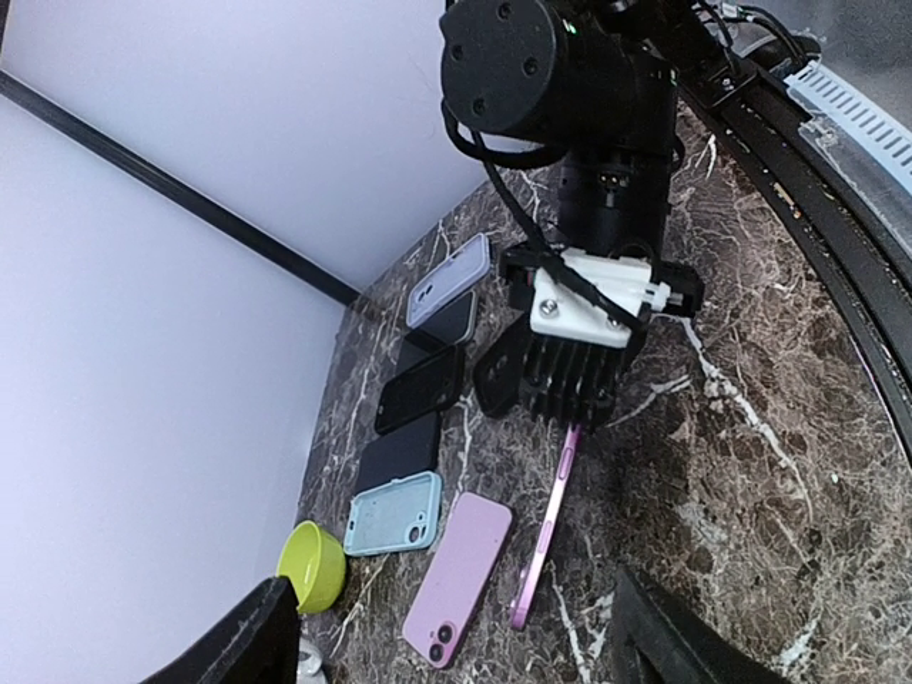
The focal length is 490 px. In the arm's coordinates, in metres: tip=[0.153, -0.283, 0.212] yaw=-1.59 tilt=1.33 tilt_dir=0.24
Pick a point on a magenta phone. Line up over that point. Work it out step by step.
Magenta phone: pixel (476, 530)
Going straight down, the gripper lands at: (745, 637)
Offset right in the picture ~ -0.184 m
Offset up in the picture ~ 0.137 m
Picture right, in the arm's axes = (cos(yaw), sin(yaw)) = (cos(-1.59), sin(-1.59)) = (-0.019, -1.000)
Picture up, in the arm's axes = (-sin(yaw), cos(yaw)) = (1.000, -0.019)
Move = offset right * picture right + offset up * picture up = -0.184 * (-0.019, -1.000) + 0.137 * (1.000, -0.019) = (0.140, 0.181) m
Goal = tip + move = (0.153, -0.283) + (0.140, 0.181) = (0.293, -0.102) m
Distance to move = sqrt(0.140**2 + 0.181**2) = 0.229 m
Lined up before the move (within 0.02 m)? 0.229 >= 0.02, so no
